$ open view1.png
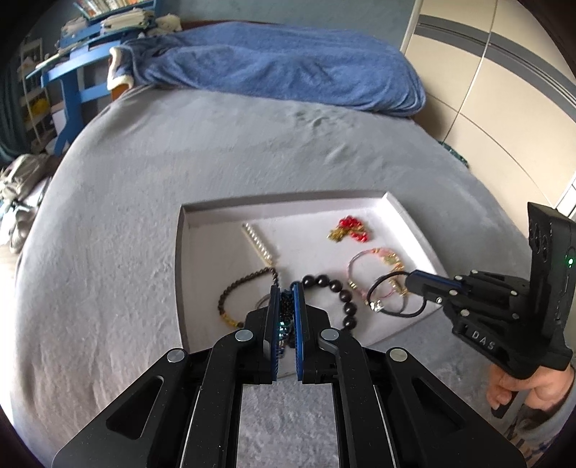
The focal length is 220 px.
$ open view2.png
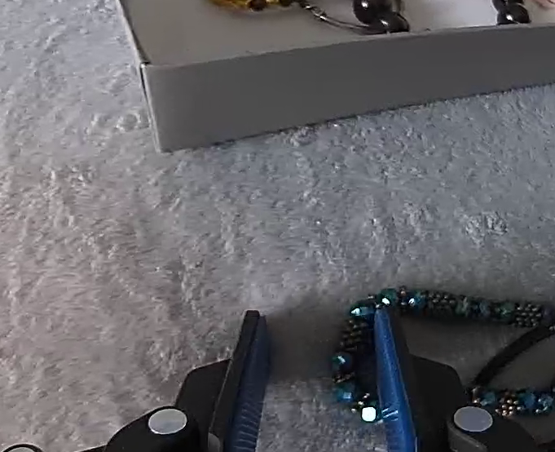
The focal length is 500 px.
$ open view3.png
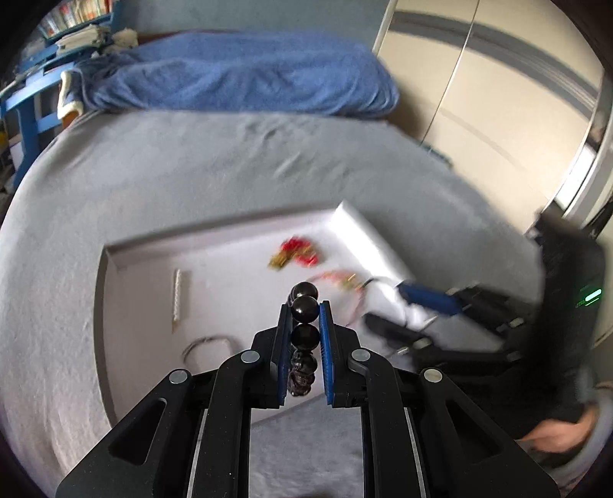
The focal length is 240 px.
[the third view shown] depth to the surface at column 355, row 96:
75.1 centimetres
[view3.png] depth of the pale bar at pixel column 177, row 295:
19.7 centimetres
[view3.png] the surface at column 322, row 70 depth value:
72.7 centimetres
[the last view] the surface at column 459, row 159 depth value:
110.9 centimetres
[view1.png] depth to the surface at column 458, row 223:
37.6 centimetres
